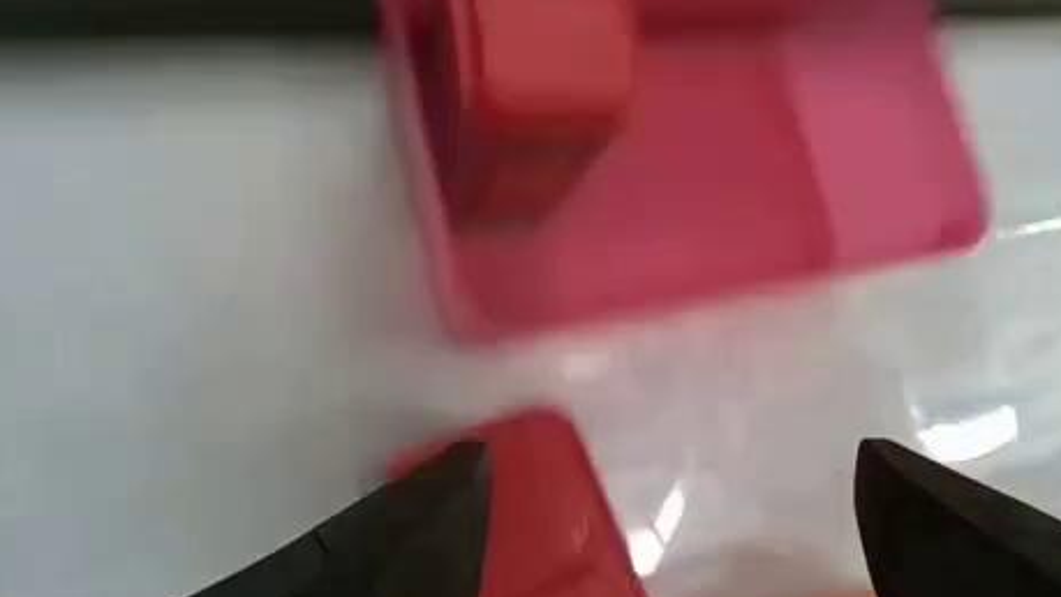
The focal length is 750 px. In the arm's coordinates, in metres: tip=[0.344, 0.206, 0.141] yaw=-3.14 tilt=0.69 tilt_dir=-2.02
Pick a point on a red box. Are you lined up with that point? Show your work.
Red box: at (542, 572)
Where the gripper would land if lowered vertically: (561, 502)
Gap right in the picture ≈ -0.004 m
Gap up in the picture ≈ -0.015 m
Picture right, in the arm's axes = (cos(yaw), sin(yaw)) = (cos(-3.14), sin(-3.14)) = (-1.000, -0.002)
Picture up, in the arm's axes = (-sin(yaw), cos(yaw)) = (0.002, -1.000)
Move = gap right × picture right + gap up × picture up = -0.004 × (-1.000, -0.002) + (-0.015) × (0.002, -1.000) = (0.004, 0.015) m
Target = tip + move = (0.344, 0.206) + (0.004, 0.015) = (0.348, 0.221) m
Length of the move = √(0.004² + 0.015²) = 0.016 m
Lined up (within 0.02 m)? 0.016 < 0.02, so yes
